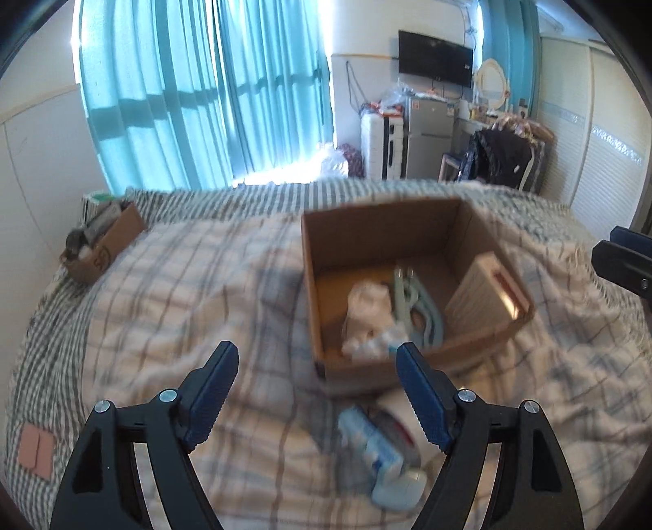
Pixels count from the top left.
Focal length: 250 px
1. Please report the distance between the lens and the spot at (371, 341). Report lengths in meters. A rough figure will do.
about 0.23 m
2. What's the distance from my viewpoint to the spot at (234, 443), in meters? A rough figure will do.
about 0.19 m
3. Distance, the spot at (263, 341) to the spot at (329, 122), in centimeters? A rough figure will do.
about 226 cm
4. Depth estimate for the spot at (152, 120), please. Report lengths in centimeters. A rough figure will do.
about 80 cm
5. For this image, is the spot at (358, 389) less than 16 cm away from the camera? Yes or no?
no
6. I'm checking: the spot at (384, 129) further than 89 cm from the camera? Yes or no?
yes
